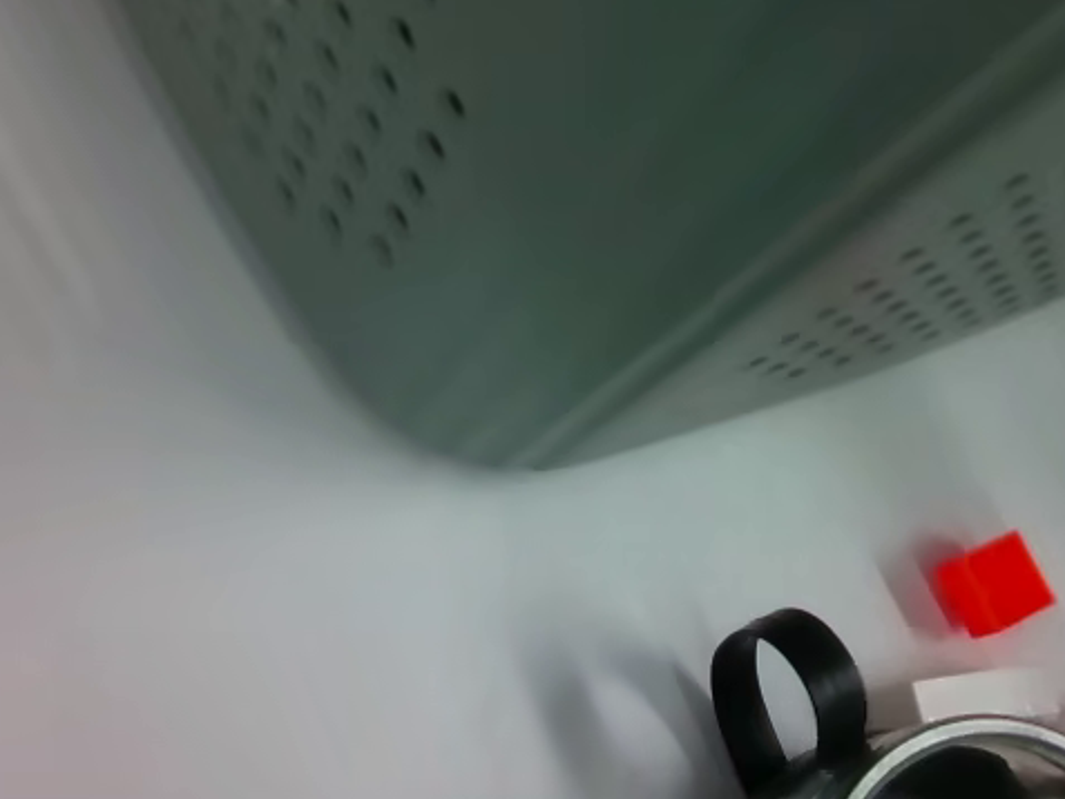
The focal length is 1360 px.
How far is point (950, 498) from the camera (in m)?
0.28
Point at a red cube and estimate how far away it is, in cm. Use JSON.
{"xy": [992, 581], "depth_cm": 26.7}
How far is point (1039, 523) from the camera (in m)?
0.29
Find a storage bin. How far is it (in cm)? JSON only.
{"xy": [706, 106], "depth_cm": 13.3}
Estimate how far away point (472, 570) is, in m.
0.24
